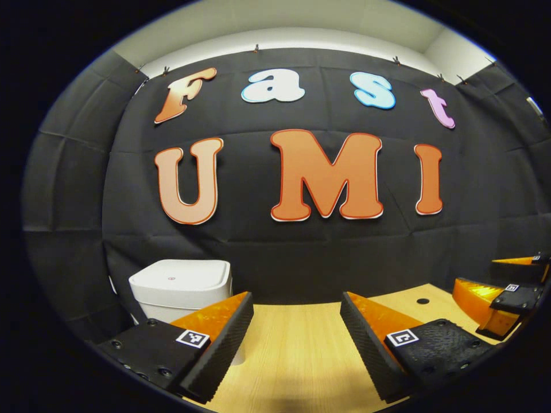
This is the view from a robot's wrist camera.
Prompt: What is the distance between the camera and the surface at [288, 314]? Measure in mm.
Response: 516 mm.

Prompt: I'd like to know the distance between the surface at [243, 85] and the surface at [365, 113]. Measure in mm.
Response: 508 mm.

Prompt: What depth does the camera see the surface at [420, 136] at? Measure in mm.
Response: 525 mm.

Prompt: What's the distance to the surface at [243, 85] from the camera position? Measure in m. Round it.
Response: 0.60 m.

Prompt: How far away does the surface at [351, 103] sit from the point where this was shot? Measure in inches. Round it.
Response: 21 in.

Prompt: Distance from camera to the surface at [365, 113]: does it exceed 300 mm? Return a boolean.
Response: True

